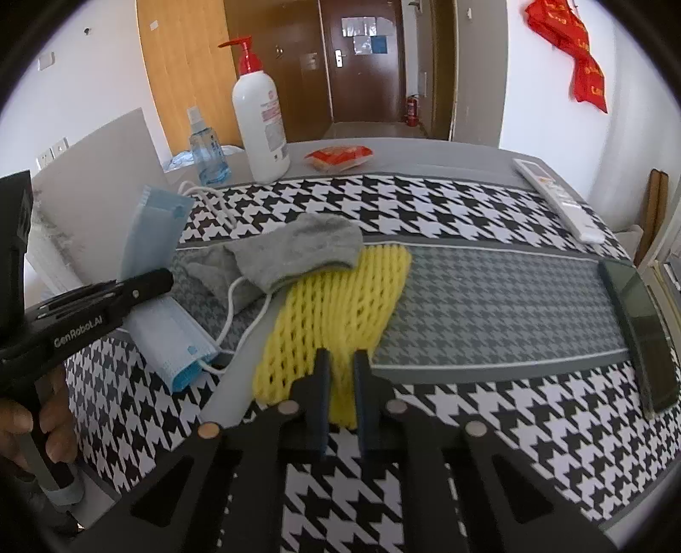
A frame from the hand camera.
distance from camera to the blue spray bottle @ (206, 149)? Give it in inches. Approximately 11.7 inches.
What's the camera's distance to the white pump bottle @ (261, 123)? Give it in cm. Approximately 24.5 centimetres.
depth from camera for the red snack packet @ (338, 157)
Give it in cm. Approximately 28.6 centimetres.
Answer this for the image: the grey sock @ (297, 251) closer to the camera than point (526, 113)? Yes.
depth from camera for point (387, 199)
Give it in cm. Approximately 25.0 centimetres.
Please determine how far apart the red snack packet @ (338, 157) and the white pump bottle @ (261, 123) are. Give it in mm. Approximately 102 millimetres.
